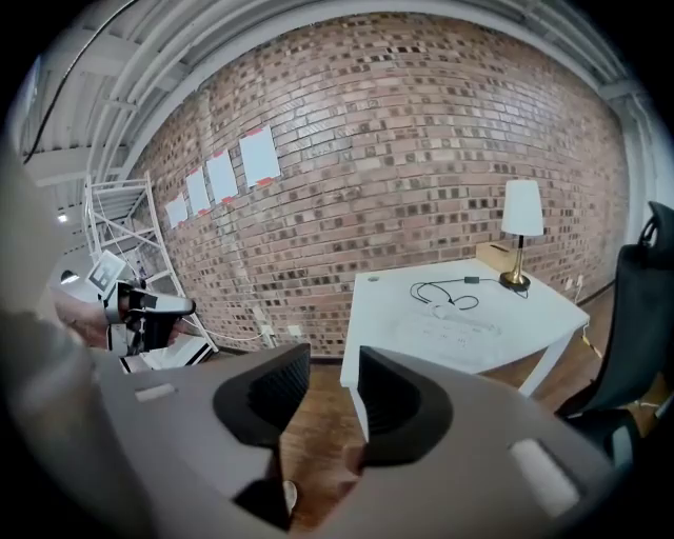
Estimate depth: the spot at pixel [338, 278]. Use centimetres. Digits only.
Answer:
88.1
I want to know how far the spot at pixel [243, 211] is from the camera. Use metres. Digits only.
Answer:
0.826
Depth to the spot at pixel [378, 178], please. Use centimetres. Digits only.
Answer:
66.6
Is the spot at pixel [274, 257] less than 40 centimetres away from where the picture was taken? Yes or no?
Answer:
no
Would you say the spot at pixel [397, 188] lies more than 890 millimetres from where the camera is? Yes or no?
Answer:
no
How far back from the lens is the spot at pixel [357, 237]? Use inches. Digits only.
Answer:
30.8
